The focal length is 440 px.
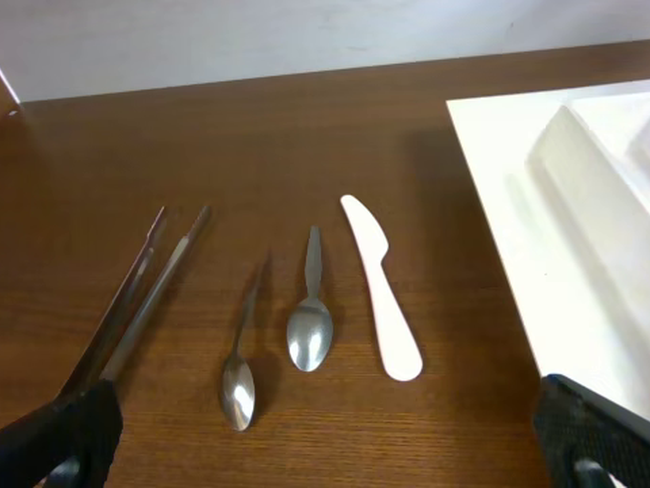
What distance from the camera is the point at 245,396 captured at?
0.246m

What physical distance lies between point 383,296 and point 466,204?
0.385 feet

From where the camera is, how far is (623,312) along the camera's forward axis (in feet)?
0.853

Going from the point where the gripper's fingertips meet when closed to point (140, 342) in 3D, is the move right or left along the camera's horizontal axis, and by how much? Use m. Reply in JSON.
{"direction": "left", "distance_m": 0.125}

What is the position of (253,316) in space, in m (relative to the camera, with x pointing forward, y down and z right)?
(0.298, 0.049, -0.048)

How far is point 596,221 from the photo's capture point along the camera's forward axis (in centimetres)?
29.8

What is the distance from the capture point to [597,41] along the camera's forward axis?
53.7 cm

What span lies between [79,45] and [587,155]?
626mm

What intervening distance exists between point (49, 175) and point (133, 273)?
22.3 centimetres

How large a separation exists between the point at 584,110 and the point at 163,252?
0.364 metres

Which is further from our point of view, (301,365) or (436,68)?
(436,68)

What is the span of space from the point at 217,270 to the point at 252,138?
195mm

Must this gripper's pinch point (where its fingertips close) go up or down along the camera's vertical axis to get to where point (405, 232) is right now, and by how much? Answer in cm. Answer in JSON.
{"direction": "up", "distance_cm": 4.3}

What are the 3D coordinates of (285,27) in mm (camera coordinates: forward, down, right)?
(558, -274, -51)

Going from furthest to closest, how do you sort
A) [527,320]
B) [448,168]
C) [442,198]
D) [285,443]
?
[448,168] → [442,198] → [285,443] → [527,320]

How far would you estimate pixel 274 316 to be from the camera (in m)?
0.296

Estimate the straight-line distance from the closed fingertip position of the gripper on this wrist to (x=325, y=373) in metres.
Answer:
0.170

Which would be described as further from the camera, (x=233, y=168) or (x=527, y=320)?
(x=233, y=168)

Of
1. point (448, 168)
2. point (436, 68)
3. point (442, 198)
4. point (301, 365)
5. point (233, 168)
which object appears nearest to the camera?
point (301, 365)

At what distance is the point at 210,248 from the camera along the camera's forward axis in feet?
1.165

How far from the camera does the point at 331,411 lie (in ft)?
0.796

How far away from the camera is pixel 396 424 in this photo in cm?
23.2

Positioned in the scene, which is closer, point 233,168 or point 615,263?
point 615,263

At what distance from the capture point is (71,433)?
0.258 ft

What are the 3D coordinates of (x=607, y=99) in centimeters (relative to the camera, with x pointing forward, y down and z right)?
(35.1, -11.7, 22.9)

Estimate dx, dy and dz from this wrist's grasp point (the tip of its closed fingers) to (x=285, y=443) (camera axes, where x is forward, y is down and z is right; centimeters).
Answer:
(13.8, 7.2, -2.2)

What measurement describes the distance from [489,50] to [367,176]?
298 millimetres
